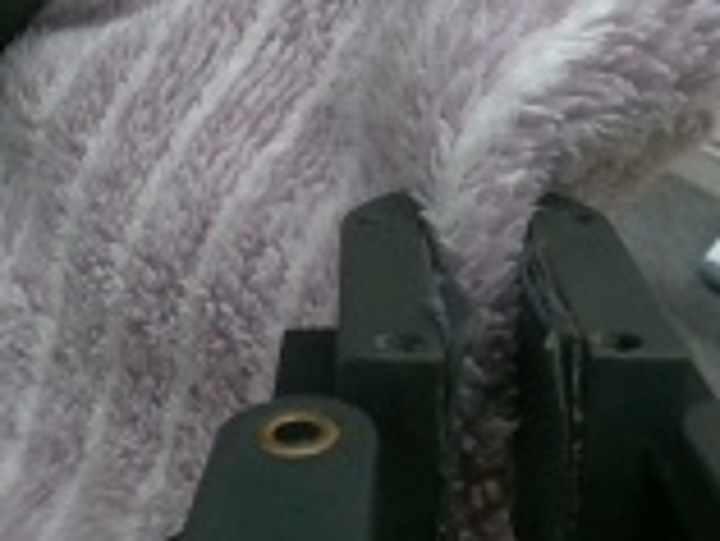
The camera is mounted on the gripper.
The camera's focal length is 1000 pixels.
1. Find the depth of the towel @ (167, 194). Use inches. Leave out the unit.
5.2
